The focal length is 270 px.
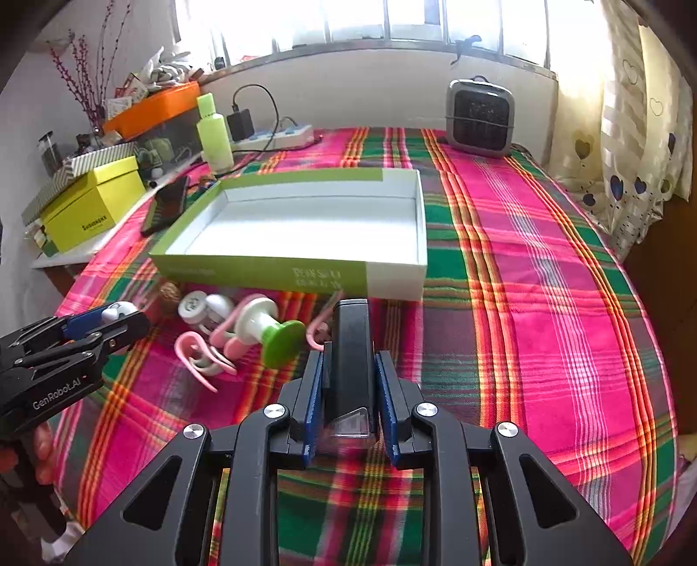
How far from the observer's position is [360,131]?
0.49m

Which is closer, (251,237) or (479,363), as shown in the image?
(479,363)

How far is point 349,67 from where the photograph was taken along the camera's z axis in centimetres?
46.5

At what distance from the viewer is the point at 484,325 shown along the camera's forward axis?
0.534ft

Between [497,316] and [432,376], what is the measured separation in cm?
6.7

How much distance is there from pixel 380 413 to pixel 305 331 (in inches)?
3.21

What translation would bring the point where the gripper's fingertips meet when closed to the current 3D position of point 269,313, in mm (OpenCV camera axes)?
(-49, -24, 33)

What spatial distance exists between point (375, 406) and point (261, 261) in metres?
0.13

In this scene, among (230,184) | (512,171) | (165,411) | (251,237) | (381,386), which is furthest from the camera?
(512,171)

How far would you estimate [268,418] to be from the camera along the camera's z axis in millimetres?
73

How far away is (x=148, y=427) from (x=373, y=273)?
0.19 meters

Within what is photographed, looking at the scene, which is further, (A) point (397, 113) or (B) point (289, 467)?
(A) point (397, 113)

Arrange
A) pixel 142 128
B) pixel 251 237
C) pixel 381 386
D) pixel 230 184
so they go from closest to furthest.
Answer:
pixel 381 386
pixel 251 237
pixel 230 184
pixel 142 128

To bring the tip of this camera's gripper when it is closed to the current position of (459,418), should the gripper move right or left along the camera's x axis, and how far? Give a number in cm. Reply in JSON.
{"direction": "right", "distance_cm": 6.1}

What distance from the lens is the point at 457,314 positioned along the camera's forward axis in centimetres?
17.3

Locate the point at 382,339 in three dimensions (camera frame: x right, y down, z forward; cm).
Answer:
(2.3, 3.0, 16.7)

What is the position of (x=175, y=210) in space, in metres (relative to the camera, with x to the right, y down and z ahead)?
(-0.245, -0.119, 0.317)

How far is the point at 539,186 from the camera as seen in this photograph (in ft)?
0.98

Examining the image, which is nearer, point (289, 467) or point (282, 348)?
point (289, 467)

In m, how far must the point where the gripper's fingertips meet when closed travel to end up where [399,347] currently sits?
0.05

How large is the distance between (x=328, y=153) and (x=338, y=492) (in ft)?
1.46

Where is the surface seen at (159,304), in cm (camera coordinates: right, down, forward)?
(-16.0, 1.0, 19.0)

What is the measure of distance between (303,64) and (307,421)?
713mm

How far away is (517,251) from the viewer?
20.6 cm

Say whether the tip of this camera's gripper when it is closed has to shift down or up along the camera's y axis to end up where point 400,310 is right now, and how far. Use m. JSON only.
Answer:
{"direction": "up", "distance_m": 0.024}

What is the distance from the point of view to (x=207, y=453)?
0.190 feet

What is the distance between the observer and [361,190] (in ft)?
0.91
